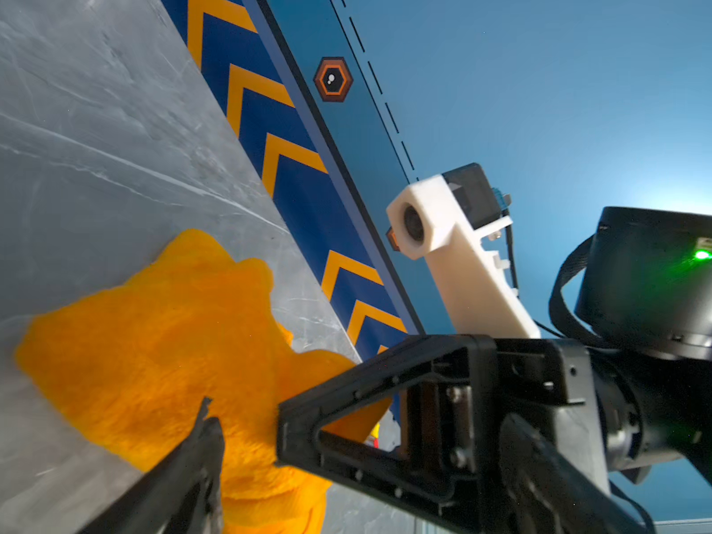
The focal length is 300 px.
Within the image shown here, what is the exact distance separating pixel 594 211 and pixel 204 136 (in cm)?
44.0

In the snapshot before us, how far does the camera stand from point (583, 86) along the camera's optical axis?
12.06 inches

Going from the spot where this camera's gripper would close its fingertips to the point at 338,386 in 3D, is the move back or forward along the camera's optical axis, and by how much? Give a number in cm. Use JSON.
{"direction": "forward", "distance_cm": 3.5}

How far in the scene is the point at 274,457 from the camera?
126mm

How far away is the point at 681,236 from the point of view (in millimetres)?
130

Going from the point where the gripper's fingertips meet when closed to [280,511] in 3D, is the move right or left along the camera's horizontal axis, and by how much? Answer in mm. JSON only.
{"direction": "left", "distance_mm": 35}

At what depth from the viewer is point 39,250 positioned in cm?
15.1

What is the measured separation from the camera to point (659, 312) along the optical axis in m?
0.137

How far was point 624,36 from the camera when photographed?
0.930 feet

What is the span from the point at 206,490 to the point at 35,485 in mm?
101

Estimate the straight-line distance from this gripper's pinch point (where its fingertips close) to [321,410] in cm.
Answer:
3.6

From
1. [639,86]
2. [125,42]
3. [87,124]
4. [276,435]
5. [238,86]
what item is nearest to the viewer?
[276,435]

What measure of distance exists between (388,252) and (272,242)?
0.579ft

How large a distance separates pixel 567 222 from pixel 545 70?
0.544ft

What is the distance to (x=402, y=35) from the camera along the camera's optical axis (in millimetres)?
327

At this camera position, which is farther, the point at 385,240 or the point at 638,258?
the point at 385,240

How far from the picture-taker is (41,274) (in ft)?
0.488

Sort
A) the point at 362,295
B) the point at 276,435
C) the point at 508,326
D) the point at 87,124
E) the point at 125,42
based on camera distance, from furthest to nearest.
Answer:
the point at 362,295
the point at 125,42
the point at 87,124
the point at 508,326
the point at 276,435

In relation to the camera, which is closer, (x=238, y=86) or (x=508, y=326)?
(x=508, y=326)

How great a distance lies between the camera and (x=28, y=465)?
0.126 m

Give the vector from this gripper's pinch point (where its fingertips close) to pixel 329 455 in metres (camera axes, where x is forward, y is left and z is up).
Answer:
(0.025, 0.014, -0.022)

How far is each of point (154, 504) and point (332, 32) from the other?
40.9 centimetres

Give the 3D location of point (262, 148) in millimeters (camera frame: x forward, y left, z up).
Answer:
(413, 128, 153)

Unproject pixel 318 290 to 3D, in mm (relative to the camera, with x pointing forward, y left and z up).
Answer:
(373, 46, -27)

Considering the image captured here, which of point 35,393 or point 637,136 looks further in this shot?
point 637,136

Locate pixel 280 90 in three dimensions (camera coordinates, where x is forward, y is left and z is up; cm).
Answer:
(38.0, 9.5, 21.0)

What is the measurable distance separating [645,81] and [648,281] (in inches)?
11.29
